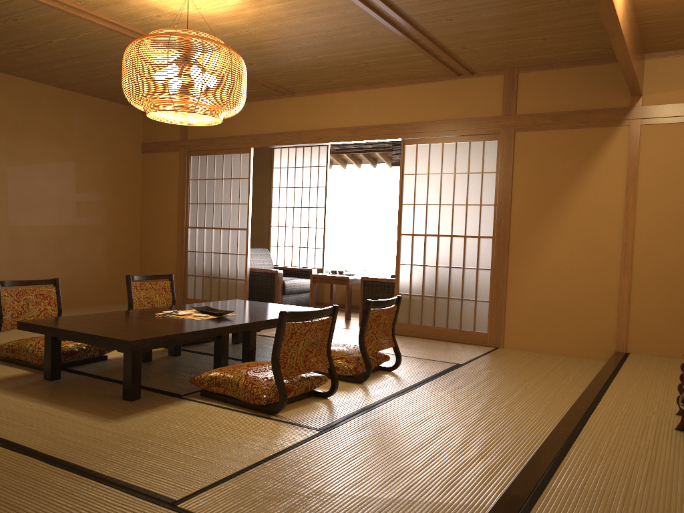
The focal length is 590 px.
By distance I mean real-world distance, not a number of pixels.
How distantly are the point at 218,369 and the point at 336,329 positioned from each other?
2.77 metres

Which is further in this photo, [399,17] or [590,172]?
[590,172]

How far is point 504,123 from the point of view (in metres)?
5.30

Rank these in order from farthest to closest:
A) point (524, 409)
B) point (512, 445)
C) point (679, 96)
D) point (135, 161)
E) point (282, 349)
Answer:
point (135, 161), point (679, 96), point (524, 409), point (282, 349), point (512, 445)

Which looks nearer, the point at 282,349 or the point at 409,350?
the point at 282,349

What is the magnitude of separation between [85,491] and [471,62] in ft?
14.7

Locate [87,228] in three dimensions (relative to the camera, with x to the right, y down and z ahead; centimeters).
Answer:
(-304, -47, 708)

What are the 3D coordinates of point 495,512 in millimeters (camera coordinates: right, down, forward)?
(477, 758, 1836)

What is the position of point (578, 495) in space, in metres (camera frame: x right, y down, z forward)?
(0.79, 0.76, 1.98)

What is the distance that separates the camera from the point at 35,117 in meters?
6.45

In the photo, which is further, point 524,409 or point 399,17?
point 399,17

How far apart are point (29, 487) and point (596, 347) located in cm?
433

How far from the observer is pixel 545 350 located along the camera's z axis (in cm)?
517

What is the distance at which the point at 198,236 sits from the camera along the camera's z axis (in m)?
11.0

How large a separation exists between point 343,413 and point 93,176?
5315mm

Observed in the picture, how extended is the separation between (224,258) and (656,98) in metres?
7.07

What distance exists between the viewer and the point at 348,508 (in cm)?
203

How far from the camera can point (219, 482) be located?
220 centimetres

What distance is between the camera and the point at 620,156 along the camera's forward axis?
484cm

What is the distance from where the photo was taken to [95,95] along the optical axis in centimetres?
695

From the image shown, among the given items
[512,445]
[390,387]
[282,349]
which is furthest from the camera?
[390,387]

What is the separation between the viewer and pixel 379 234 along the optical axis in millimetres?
14681

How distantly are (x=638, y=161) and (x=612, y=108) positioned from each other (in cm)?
49
